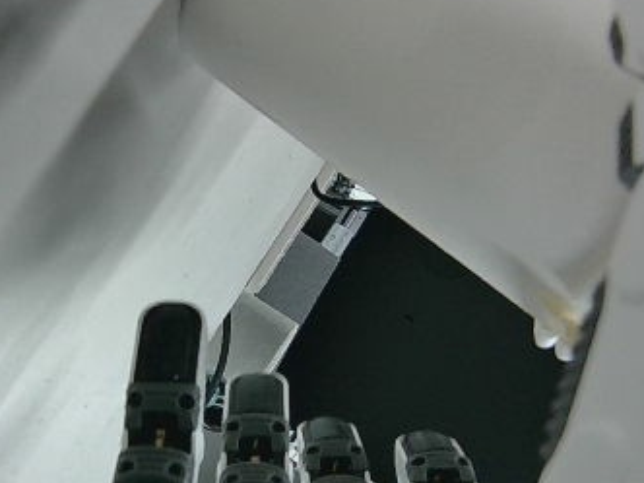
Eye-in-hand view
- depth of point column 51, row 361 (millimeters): 253
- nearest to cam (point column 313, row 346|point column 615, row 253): point column 615, row 253
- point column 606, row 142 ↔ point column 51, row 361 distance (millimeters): 167
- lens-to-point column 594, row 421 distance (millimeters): 80
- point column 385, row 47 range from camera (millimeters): 171
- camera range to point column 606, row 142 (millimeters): 153
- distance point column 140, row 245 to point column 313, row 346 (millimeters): 468
